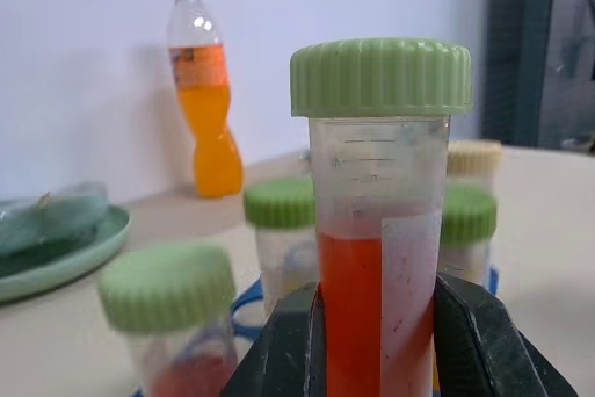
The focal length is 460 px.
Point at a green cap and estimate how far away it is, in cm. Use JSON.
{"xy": [397, 77], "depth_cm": 7.4}
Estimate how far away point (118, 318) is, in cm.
10.5
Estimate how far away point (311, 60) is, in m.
0.078
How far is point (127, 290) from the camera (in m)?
0.107
